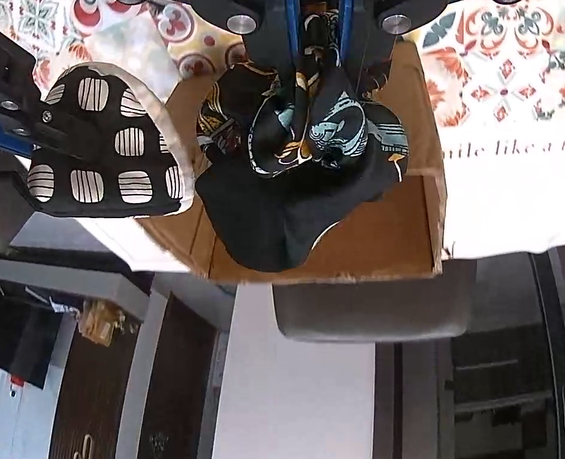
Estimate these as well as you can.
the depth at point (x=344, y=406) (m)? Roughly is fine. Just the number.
1.2
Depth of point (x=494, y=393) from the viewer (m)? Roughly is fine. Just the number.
2.6
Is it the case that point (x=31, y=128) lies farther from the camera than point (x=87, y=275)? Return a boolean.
False
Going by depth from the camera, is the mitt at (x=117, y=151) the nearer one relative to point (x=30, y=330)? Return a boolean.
True
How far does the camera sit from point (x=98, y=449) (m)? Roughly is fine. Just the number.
2.0
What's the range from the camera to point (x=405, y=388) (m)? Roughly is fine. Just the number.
1.3
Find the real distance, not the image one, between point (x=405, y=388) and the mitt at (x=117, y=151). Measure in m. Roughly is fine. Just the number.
1.4
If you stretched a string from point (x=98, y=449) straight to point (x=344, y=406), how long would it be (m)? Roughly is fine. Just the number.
1.9
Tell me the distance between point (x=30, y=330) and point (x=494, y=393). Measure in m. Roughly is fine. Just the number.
4.0
